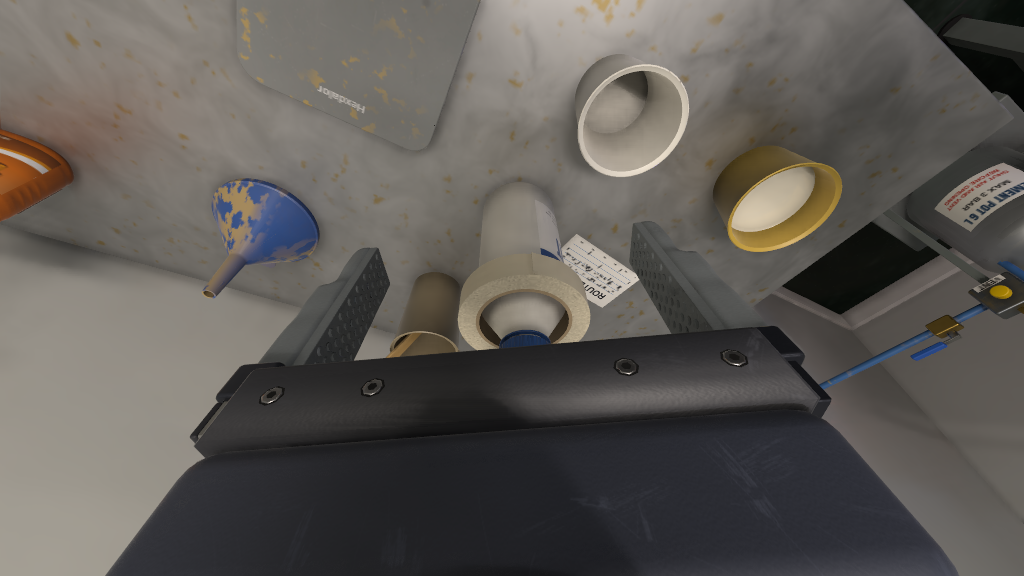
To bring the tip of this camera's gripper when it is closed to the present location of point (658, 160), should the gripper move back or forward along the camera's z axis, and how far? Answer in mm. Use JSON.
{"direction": "forward", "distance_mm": 151}

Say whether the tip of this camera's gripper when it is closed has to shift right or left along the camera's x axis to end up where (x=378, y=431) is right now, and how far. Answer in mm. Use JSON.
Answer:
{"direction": "left", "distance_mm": 21}

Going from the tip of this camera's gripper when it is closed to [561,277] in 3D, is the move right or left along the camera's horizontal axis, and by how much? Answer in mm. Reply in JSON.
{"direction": "right", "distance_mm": 41}

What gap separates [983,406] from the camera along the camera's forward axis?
142.4 cm

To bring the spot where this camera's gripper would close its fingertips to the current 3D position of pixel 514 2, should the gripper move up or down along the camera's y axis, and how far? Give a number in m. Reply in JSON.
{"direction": "up", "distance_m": 0.220}

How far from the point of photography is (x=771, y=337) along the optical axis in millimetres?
89

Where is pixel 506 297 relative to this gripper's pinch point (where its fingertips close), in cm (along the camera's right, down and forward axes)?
(-0.2, 2.3, 13.0)

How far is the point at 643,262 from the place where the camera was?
14.6 cm

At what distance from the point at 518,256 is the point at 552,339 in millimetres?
90

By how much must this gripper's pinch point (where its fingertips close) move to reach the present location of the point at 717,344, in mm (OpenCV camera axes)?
(44, 27, -90)

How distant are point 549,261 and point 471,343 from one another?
10.5 cm

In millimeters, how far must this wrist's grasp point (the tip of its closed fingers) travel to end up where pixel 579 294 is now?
135

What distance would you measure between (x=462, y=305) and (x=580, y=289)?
0.314 ft

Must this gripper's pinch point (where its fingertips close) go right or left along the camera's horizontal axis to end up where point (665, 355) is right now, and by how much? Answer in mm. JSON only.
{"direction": "right", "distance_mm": 33}

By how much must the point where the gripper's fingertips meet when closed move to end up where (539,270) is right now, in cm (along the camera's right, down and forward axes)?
(2.3, 0.2, 11.0)

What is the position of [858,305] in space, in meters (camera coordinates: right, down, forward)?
(1.808, 0.091, 1.887)

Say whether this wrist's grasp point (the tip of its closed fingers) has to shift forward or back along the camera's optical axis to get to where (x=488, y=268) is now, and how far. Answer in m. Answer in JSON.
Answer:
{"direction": "forward", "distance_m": 0.123}

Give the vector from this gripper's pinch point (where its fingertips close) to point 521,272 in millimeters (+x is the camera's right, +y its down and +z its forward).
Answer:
(10, 3, 108)

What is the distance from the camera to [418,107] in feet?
1.103

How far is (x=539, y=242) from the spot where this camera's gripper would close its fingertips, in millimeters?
167
